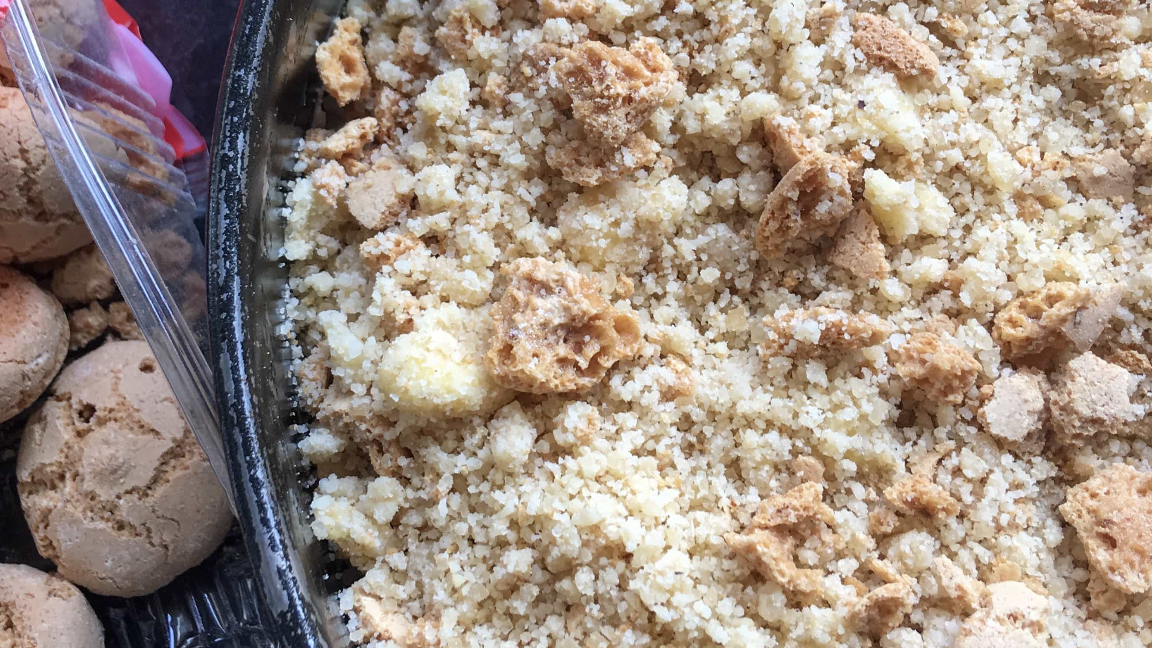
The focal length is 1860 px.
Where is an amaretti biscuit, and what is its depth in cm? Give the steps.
Location: (117, 477)
Opposite edges: (86, 354), (147, 593)
Span in pixels = √((147 - 86)² + (593 - 354)²) = 247 px
Physical span ≈ 4.3 cm
Distance = focal length × physical span / span in pixels = 1860 × 4.3 / 247 = 32.4 cm
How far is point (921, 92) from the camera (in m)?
0.277
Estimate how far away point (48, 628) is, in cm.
31.5
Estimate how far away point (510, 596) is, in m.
0.270
